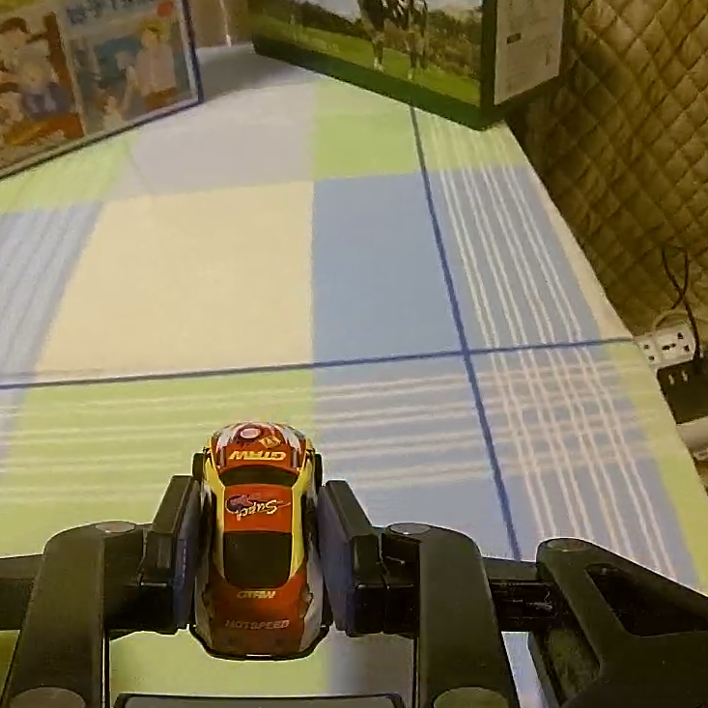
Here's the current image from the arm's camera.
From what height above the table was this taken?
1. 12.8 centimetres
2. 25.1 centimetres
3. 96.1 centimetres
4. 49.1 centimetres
2.
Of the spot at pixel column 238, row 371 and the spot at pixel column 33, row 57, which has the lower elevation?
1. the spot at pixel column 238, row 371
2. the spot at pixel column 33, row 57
1.
